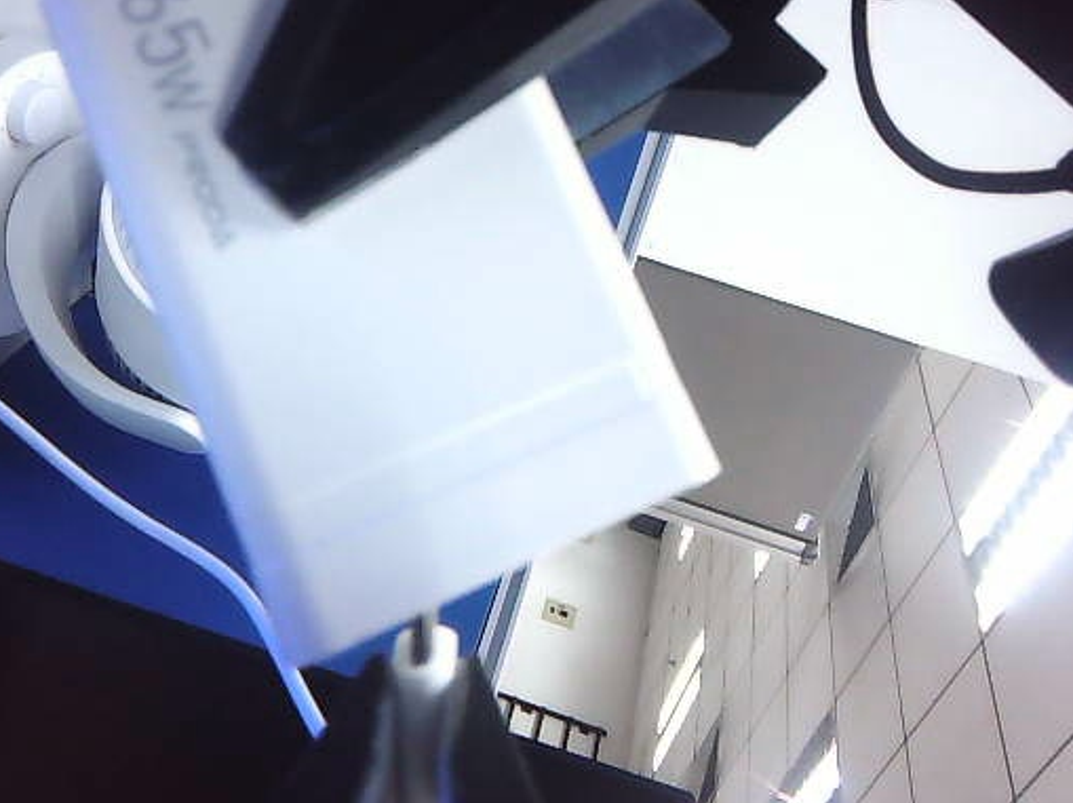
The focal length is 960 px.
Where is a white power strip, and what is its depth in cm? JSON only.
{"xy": [426, 371], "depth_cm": 9.0}
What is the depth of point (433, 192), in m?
0.094
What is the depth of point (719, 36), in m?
0.152
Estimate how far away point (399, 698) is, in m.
0.093
